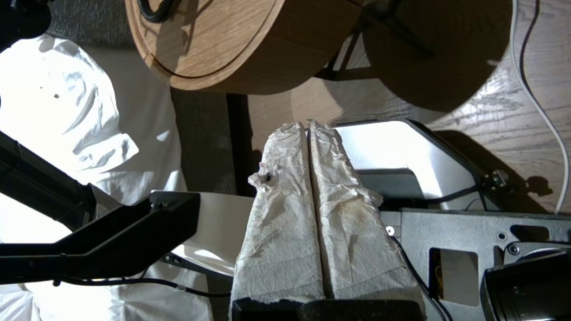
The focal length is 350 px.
Say whether the spot at pixel <473, 72> is located less than 200 centimeters from the camera that shot this.
yes

I need the actual distance from the spot at pixel <353, 114> to the spot at pixel <473, 72>, not the on-screen one. Report lengths in cm. Digits only.
32

Depth to the spot at pixel <251, 286>, please. Report lengths in cm. Digits only.
7

